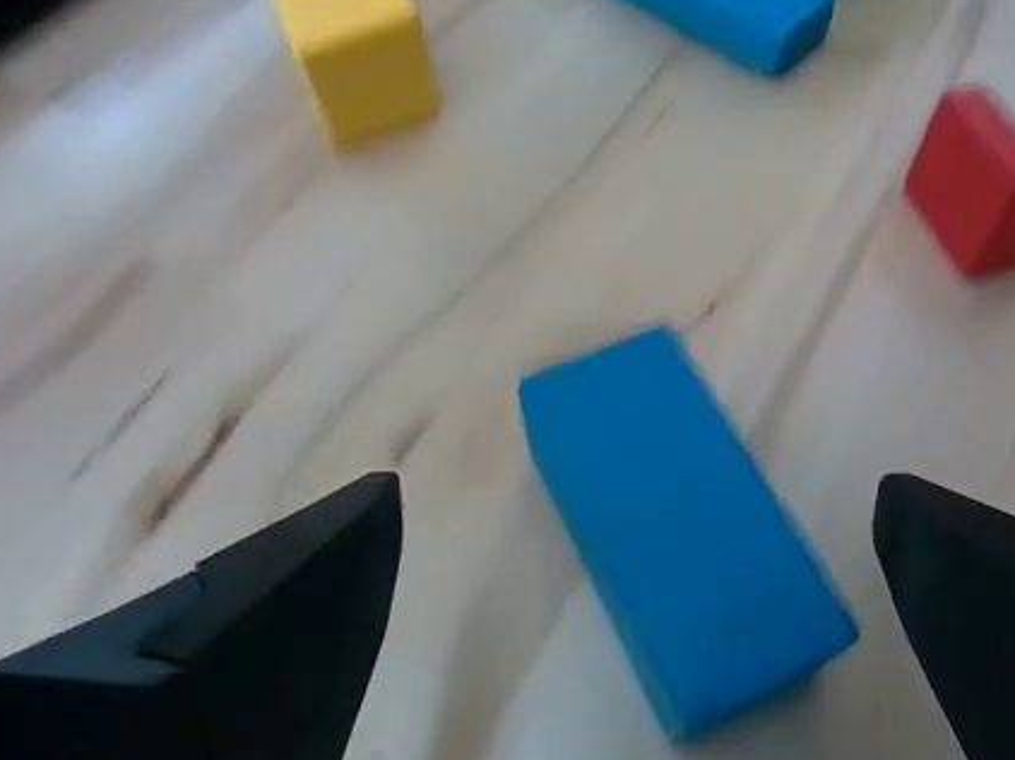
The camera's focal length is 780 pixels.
**Question:** Confirm or deny: the blue block at x=725, y=612 is wider than 0.015 m. Reply YES or NO.
**Answer:** YES

**Question:** The blue block at x=725, y=612, length end to end?
**Answer:** 0.060 m

**Question:** The blue block at x=725, y=612 and the yellow cube: which of them is farther from the lens?
**Answer:** the yellow cube

